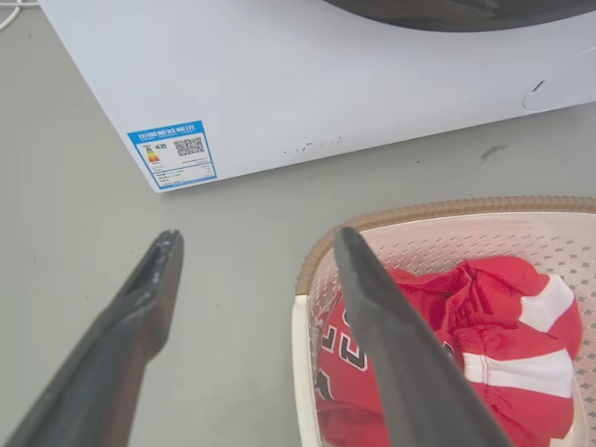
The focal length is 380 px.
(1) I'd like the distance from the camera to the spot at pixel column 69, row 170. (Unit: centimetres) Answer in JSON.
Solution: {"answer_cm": 50.1}
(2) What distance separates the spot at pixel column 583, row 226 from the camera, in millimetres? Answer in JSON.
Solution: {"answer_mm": 334}
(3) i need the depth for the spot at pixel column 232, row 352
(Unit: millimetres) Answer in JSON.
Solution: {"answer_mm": 411}
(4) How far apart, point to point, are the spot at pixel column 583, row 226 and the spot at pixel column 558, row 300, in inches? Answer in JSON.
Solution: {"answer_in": 3.6}
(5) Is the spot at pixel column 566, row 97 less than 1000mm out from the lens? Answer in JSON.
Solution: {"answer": true}
